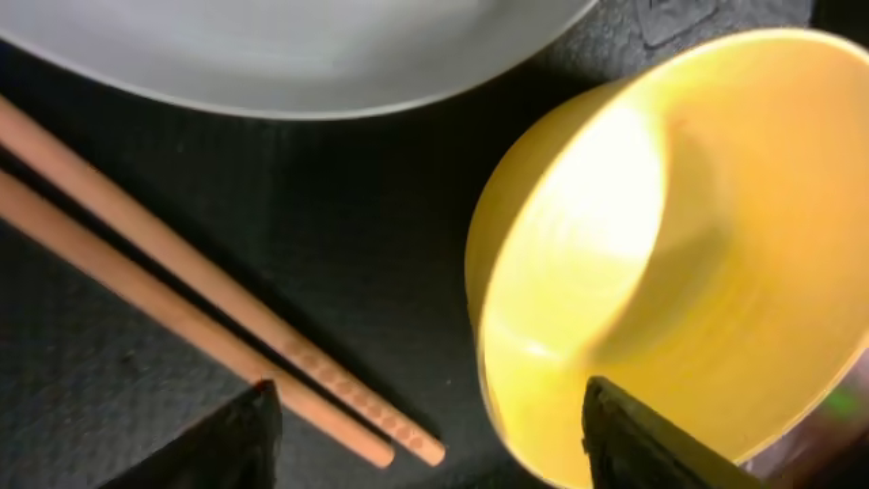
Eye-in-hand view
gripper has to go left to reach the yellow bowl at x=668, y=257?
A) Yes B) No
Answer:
B
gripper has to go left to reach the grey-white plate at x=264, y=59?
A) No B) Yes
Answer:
B
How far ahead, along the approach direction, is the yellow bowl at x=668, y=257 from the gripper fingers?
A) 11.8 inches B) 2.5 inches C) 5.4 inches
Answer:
B
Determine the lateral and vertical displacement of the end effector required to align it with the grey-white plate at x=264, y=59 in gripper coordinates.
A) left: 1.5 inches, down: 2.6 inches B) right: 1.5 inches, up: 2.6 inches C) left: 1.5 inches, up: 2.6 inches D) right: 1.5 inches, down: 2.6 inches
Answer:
C
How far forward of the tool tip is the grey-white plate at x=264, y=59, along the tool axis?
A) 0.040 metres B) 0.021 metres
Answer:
A
